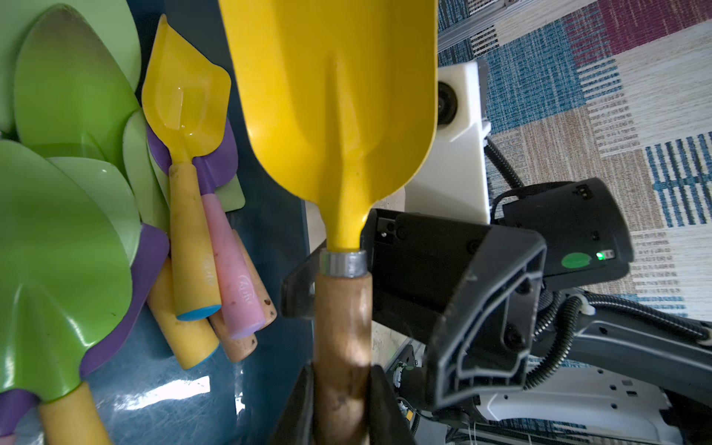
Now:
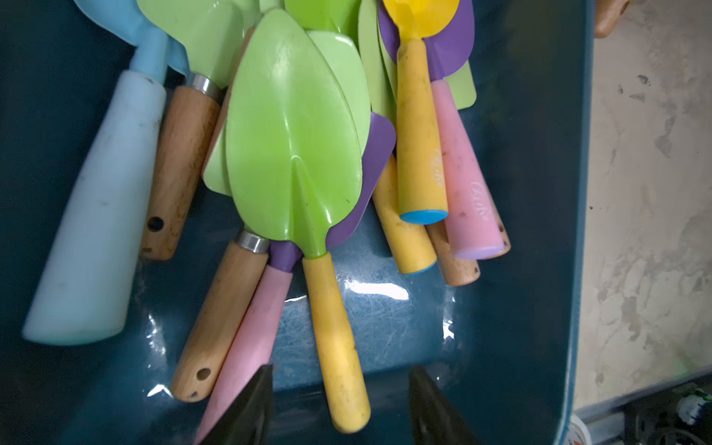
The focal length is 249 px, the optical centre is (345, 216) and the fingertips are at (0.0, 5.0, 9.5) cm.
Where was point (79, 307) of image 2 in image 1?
out of view
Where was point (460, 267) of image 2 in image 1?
[240, 344]
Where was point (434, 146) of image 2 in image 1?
[204, 252]
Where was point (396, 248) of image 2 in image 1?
[177, 346]
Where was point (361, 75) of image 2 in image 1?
[126, 195]
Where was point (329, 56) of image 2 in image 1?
[82, 180]
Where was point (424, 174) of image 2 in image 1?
[196, 277]
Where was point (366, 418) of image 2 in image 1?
out of view
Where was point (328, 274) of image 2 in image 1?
[82, 411]
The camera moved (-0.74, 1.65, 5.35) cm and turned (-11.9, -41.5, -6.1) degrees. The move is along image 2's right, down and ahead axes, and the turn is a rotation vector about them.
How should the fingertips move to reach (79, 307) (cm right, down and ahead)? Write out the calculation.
In image 1: out of view, so can't triangulate
Depth ≈ 8.5 cm
Right of the camera = (x - centre x) · depth / focal length = (79 - 345) · 8.5 / 249 = -9.1 cm
Down from the camera = (y - centre y) · depth / focal length = (307 - 216) · 8.5 / 249 = 3.1 cm
Offset = (right, down, depth) - fingertips = (-9.1, 3.1, 8.5) - (0.0, 5.0, 9.5) = (-9.1, -1.9, -1.0) cm
Is that point where the fingertips would close? no
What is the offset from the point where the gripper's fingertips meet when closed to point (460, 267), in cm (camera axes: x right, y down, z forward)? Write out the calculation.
In image 1: (240, 344)
Lens distortion: small
Corrected for the turn = (240, 344) rotated by (11.9, 41.5, 6.1) degrees = (421, 278)
Shift in x = 421 - 460 = -39 px
Pixels from centre = 421 - 345 = 76 px
Depth = (focal length · move right - pixels from centre · move ahead) / shift = (249 · (-0.74) - 76 · 5.35) / (-39) = (-184.26 - 406.6) / (-39) = -590.86 / (-39) = 15.2 cm
Right of the camera ≈ 7.1 cm
Down from the camera ≈ 2.9 cm
Offset = (right, down, depth) - fingertips = (7.1, 2.9, 15.2) - (0.0, 5.0, 9.5) = (7.1, -2.1, 5.7) cm
Is that point where the fingertips would close? no
